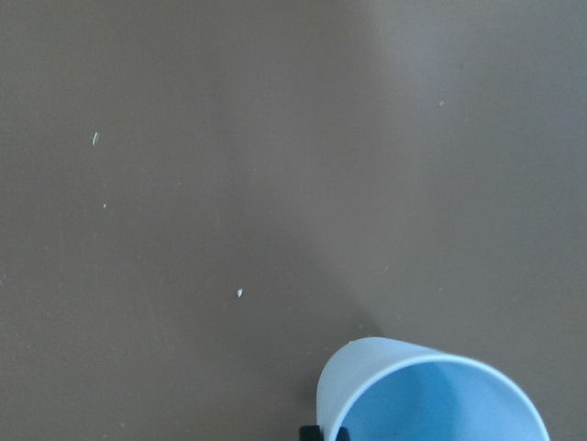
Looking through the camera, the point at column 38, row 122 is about 25.1 cm away.
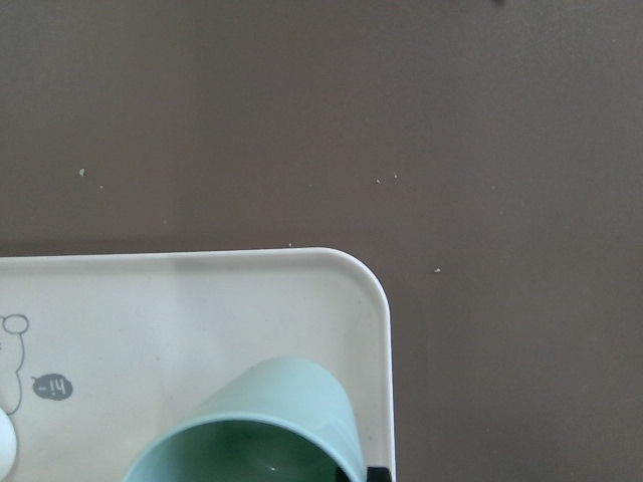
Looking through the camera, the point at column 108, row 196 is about 26.8 cm away.
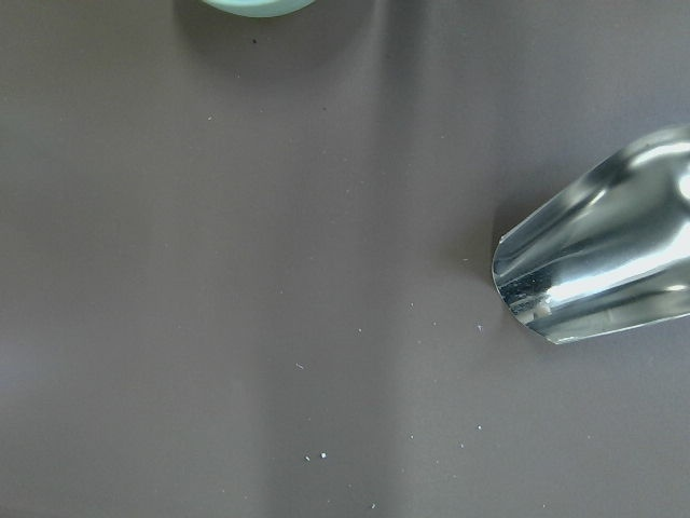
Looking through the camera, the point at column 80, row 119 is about 34.7 cm away.
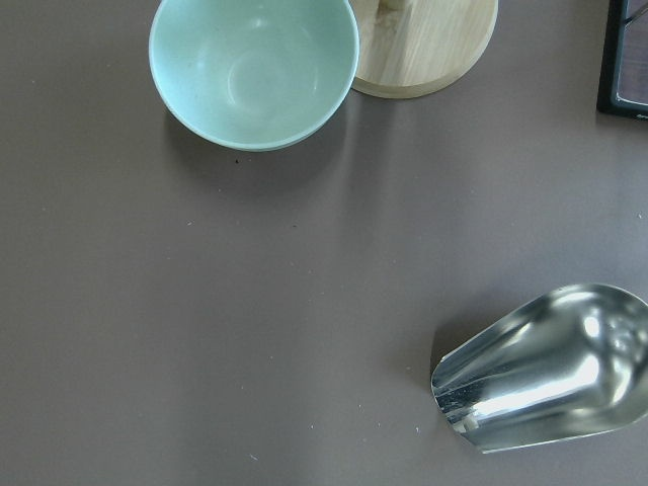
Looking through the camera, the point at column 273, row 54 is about 34.6 cm away.
